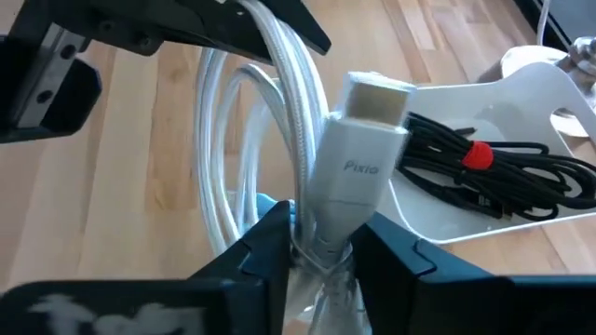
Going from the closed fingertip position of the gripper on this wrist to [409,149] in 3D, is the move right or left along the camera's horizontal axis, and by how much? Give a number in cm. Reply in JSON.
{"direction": "right", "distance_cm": 8.8}

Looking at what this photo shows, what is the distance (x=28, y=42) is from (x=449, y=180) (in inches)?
11.53

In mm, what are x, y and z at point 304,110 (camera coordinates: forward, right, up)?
(89, 2, 16)

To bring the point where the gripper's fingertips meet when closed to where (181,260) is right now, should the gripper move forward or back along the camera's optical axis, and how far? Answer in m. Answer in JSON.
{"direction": "forward", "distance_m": 0.128}

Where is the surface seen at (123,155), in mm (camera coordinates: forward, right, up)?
(272, -156, 9)

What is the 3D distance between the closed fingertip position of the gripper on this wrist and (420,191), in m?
0.200

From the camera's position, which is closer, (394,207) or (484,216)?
(394,207)

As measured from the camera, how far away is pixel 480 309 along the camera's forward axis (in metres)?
0.045

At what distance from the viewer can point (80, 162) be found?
0.869ft

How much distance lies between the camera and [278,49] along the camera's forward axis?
0.091 metres

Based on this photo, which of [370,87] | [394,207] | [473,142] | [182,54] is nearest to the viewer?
[370,87]

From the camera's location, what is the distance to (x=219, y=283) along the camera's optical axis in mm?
36

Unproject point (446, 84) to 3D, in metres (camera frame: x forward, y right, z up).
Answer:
(0.351, 0.174, 0.095)

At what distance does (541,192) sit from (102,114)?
0.384 m

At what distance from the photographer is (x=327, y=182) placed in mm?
80

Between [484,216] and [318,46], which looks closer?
[318,46]

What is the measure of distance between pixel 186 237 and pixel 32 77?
0.164 metres

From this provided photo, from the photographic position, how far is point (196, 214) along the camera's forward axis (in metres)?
0.255

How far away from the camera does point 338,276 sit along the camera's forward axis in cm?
9.2

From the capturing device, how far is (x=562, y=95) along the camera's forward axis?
264 millimetres

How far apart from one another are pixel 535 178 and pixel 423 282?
0.238m

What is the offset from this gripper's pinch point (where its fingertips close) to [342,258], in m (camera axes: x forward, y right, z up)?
(-0.018, 0.003, -0.009)

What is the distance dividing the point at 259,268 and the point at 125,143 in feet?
0.869

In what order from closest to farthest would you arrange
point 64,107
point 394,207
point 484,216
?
point 64,107 → point 394,207 → point 484,216

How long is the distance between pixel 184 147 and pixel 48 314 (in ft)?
0.853

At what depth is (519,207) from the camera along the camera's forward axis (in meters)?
0.251

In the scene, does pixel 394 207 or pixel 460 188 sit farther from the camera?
pixel 460 188
